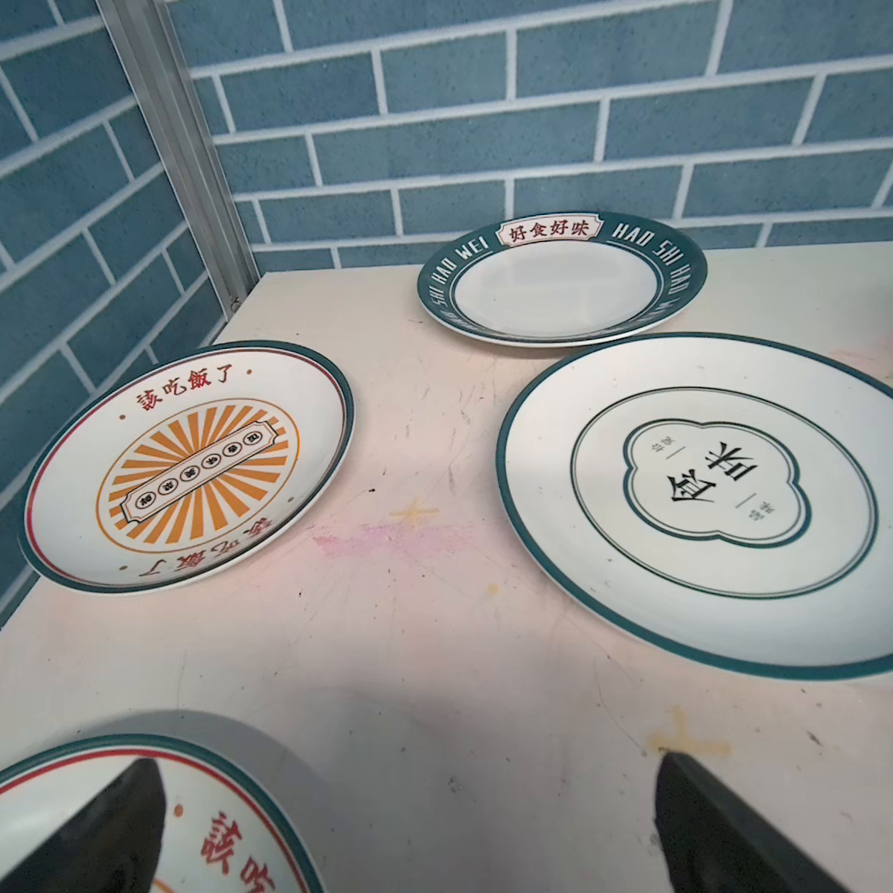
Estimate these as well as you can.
Check: the green-rimmed plate at pixel (x=571, y=277) lies to the left of the end effector? Write 1 for yes and 0 for no. -> 0
Check: the thin-ringed white plate at pixel (x=184, y=469) lies to the left of the end effector? Write 1 for yes and 0 for no. -> 1
Should the gripper go up or down in the onboard camera view so it's aimed squarely at the green-rimmed plate at pixel (x=571, y=277)? -> Up
Along the tool's pointing axis, how far past the tip is the green-rimmed plate at pixel (x=571, y=277)? Round it. -> About 32 centimetres
